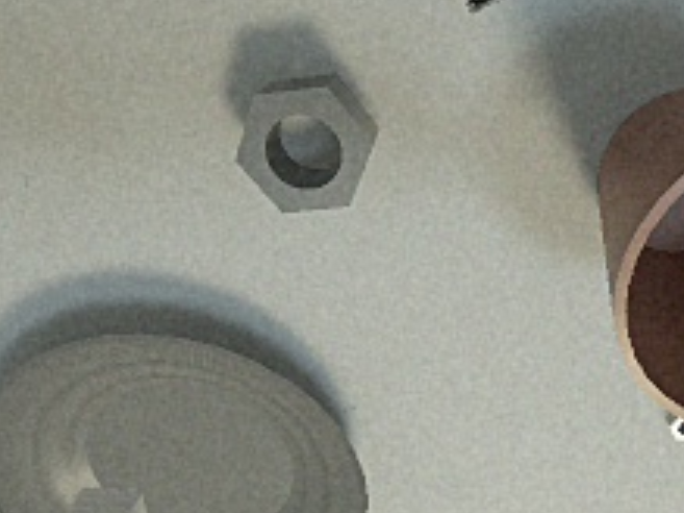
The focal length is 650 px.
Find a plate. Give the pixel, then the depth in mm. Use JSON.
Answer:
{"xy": [195, 458], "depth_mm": 297}

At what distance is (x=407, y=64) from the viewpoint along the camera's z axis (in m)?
0.212

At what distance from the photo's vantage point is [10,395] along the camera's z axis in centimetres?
27.2

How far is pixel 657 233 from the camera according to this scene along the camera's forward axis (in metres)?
0.219

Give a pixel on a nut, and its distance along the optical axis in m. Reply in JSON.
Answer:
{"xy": [276, 161], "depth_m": 0.220}

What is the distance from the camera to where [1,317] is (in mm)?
281

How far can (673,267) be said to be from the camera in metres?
0.213
